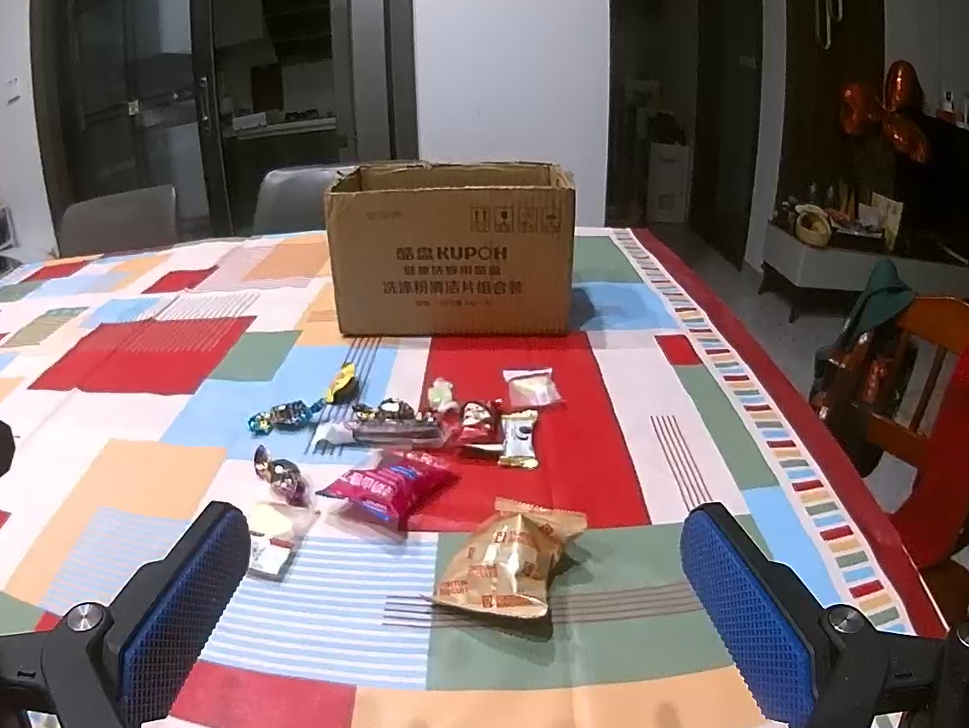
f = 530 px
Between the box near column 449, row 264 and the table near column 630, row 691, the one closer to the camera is the table.
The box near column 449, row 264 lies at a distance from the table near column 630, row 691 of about 38.4 cm.
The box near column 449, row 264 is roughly 22.9 cm across.
